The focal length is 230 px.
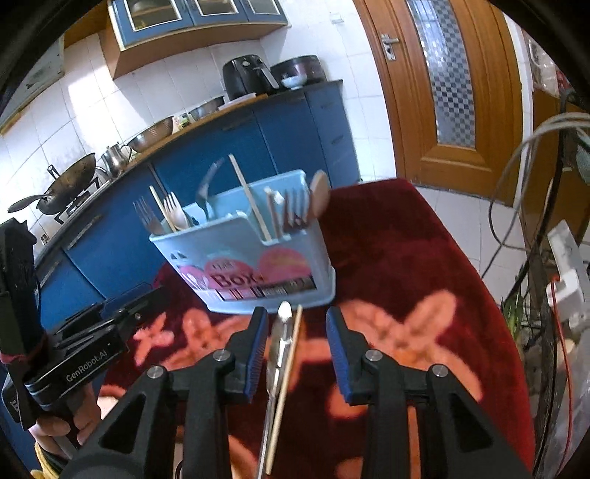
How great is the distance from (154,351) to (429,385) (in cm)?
34.7

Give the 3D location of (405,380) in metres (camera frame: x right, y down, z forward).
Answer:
(0.040, 0.046, 0.067)

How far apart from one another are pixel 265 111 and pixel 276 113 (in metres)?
0.067

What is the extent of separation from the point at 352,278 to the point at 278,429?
7.73 inches

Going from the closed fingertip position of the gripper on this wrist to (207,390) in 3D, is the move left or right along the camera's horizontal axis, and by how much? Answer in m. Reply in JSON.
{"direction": "left", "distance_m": 0.029}

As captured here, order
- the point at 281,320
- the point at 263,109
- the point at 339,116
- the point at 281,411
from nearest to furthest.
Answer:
the point at 281,411, the point at 281,320, the point at 263,109, the point at 339,116

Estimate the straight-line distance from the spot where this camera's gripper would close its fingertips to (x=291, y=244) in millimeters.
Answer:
92

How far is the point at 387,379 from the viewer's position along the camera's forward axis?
6.3cm

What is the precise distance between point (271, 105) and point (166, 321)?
0.931 meters

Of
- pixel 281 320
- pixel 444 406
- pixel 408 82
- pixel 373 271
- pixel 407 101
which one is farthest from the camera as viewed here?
pixel 407 101

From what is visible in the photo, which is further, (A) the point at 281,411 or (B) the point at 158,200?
(B) the point at 158,200

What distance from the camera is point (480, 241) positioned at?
874mm

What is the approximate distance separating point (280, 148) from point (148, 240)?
688mm

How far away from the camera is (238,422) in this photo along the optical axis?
6.79 inches

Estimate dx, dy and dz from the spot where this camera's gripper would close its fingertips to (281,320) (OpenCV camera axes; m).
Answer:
(-0.017, 0.037, 0.124)

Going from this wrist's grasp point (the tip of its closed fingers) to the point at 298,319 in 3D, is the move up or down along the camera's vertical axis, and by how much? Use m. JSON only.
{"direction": "down", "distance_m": 0.035}

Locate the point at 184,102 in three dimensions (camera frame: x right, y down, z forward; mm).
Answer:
(-626, -871, 948)

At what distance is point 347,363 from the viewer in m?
0.076

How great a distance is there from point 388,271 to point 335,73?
1.476m

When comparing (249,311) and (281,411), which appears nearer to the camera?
(281,411)

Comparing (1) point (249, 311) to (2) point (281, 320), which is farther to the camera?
(1) point (249, 311)

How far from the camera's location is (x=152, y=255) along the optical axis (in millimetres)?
634

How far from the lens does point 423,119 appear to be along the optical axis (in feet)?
3.310

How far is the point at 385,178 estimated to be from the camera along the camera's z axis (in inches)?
58.95

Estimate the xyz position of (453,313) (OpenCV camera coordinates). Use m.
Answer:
(0.169, 0.062, 0.195)

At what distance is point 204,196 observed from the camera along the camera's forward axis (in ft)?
0.792

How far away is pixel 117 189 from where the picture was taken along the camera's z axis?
490 millimetres
